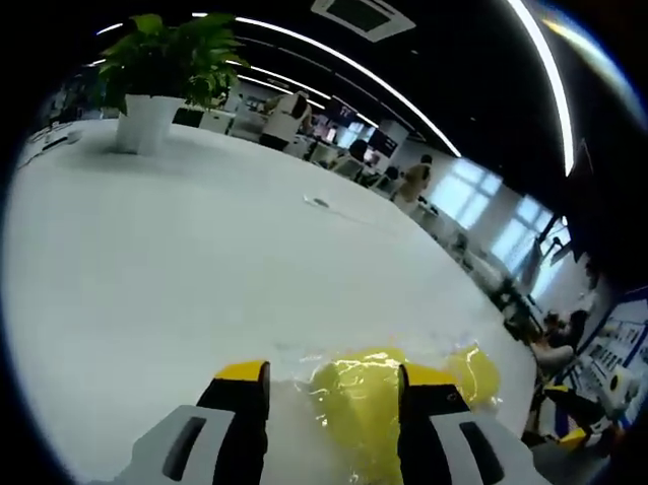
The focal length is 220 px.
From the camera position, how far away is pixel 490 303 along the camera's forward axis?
1.916 ft

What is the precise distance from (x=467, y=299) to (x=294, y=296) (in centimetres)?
49.7

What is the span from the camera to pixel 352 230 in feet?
1.437

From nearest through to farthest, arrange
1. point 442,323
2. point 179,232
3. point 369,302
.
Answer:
point 179,232 → point 369,302 → point 442,323

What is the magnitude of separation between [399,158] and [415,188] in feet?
9.423

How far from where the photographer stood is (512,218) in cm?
310.7

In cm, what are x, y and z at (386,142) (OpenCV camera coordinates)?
(103.0, -172.9, 327.5)

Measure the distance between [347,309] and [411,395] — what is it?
0.502 feet

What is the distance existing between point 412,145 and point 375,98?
178.1cm

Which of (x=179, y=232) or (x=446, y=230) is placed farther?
(x=446, y=230)

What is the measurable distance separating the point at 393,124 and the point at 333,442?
638.6cm

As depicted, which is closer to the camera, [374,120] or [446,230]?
[446,230]

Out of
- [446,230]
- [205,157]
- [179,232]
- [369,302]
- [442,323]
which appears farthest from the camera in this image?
[446,230]

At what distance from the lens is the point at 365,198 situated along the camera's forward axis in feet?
2.826

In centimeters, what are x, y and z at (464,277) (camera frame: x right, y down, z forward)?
(51.8, 11.8, 66.3)

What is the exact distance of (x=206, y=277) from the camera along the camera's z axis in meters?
0.164

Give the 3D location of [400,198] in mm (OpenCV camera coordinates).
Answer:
(1280, -767, 3422)

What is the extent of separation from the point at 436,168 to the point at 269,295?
5.742m

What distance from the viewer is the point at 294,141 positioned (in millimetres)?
2620

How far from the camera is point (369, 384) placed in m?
0.101

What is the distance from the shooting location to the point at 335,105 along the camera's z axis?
8.891ft

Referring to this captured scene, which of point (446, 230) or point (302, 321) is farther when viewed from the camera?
point (446, 230)

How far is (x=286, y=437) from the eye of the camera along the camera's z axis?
85 millimetres
